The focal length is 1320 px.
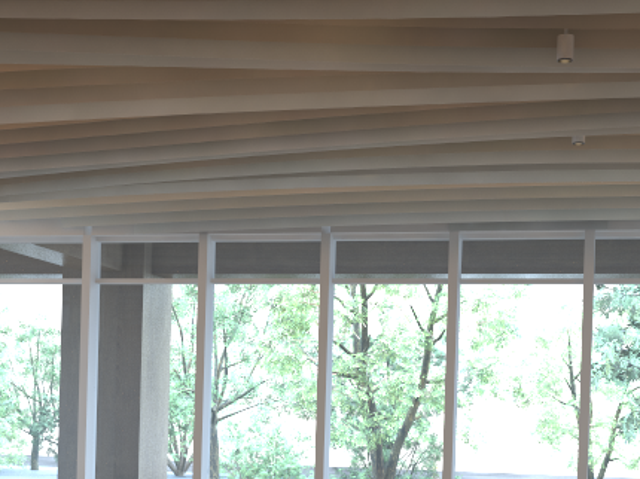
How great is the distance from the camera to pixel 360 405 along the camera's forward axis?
1423cm

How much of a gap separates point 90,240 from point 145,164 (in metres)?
4.44

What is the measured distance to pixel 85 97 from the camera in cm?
900

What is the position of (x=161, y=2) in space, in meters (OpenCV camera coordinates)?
(-0.80, -1.18, 6.85)

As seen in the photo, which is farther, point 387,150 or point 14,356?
point 14,356

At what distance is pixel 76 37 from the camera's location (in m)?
7.48

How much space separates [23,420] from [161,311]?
6.89 feet

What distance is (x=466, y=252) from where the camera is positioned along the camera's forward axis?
1421 cm

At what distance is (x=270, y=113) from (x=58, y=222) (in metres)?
5.85

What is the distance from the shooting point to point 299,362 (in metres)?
14.4

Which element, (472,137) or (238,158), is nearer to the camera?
(472,137)

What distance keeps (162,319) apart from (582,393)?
4.69 meters

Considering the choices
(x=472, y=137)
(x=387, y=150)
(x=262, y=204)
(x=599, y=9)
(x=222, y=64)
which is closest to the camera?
(x=599, y=9)

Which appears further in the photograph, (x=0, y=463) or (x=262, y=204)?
(x=0, y=463)

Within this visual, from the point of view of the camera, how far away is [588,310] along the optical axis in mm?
13631

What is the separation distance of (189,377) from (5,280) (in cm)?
250

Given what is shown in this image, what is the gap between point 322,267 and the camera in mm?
14302

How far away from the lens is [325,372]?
1414 cm

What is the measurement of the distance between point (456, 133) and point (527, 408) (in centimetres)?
519

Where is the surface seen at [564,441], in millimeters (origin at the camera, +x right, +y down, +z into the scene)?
(2550, 2094, 13711)

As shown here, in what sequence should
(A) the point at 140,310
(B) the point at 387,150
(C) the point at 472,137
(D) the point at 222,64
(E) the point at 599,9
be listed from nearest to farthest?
(E) the point at 599,9 < (D) the point at 222,64 < (C) the point at 472,137 < (B) the point at 387,150 < (A) the point at 140,310

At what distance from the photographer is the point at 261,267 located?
14685mm

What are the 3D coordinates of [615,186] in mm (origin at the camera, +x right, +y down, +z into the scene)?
(2762, -473, 12718)
